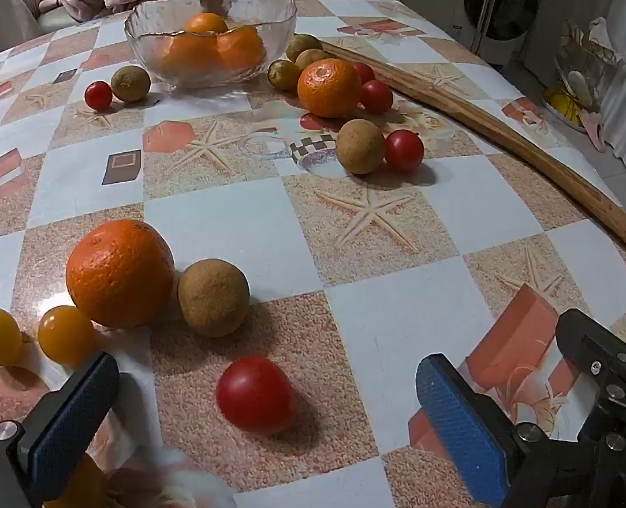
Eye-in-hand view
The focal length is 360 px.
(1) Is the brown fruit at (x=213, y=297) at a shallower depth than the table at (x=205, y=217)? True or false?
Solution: True
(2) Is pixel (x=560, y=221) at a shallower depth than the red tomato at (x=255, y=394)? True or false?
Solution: False
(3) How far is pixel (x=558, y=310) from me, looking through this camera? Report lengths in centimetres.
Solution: Pixel (x=558, y=310) sits about 13.8 cm away.
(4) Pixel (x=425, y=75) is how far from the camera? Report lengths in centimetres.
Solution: The camera is 25.8 cm from pixel (x=425, y=75).
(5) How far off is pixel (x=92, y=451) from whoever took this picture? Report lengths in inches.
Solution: About 3.4 in.
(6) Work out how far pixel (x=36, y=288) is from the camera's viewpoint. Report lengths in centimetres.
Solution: Estimated at 11.6 cm.
